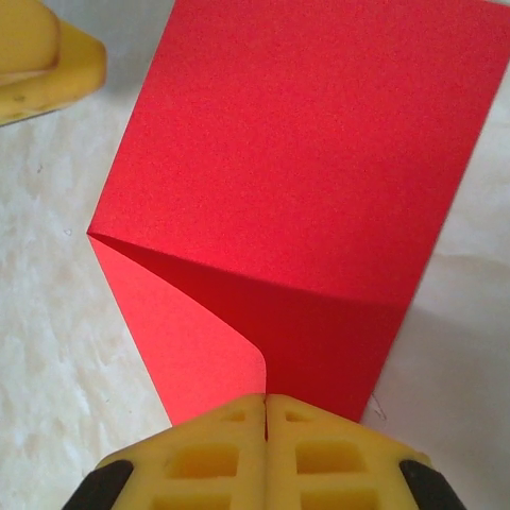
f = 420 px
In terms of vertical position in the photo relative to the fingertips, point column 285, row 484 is further down.
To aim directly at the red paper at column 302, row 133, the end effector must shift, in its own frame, up.
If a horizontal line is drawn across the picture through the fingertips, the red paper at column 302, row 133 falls above it.
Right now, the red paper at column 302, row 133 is 0.08m from the gripper tips.
